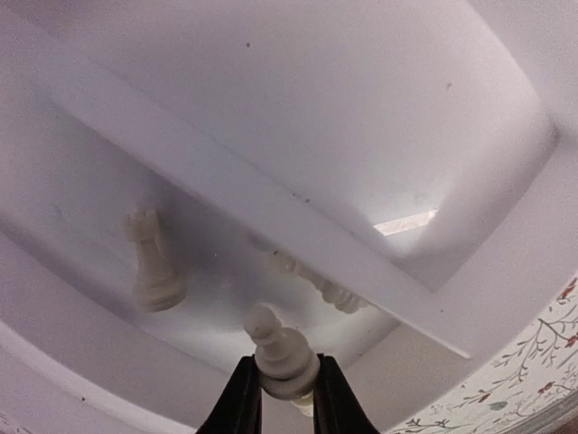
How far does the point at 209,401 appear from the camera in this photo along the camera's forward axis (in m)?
0.097

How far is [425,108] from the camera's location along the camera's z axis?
0.076 meters

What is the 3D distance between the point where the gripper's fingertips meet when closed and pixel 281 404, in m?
0.036

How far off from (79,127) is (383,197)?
0.092m

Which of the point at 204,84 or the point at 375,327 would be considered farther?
the point at 375,327

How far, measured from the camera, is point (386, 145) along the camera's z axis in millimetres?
80

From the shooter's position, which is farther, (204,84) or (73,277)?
(73,277)

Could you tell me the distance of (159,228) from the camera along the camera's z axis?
8.8cm

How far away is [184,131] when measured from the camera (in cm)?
7.7

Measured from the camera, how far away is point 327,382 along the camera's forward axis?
7.5cm

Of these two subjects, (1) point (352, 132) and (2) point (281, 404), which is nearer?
(1) point (352, 132)

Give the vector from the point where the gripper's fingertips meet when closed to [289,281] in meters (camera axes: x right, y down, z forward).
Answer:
(0.001, -0.030, 0.004)

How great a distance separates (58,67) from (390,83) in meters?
0.095

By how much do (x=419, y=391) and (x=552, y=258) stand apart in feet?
0.185

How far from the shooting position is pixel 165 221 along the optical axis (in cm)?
8.8

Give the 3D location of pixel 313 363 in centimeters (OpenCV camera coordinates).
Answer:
(0.8, 4.3, 8.1)

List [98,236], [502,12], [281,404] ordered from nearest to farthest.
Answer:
[502,12] → [98,236] → [281,404]

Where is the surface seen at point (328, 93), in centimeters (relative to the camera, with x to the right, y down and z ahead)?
(1.1, -3.0, 7.4)

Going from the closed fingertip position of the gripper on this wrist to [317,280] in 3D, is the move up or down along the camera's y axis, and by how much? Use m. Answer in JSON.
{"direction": "up", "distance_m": 0.030}

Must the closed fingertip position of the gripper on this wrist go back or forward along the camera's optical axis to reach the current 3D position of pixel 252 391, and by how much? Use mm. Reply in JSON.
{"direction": "back", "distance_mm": 19}

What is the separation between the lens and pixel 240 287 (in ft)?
0.321

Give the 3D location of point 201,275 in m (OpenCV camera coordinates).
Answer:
(-0.027, 0.020, 0.096)

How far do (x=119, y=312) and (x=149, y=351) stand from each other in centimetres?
1.9

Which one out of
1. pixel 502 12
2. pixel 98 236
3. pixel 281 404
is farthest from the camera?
pixel 281 404

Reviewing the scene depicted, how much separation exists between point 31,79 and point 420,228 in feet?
0.434

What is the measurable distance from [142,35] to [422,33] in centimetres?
7.4

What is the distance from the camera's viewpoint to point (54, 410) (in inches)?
4.55
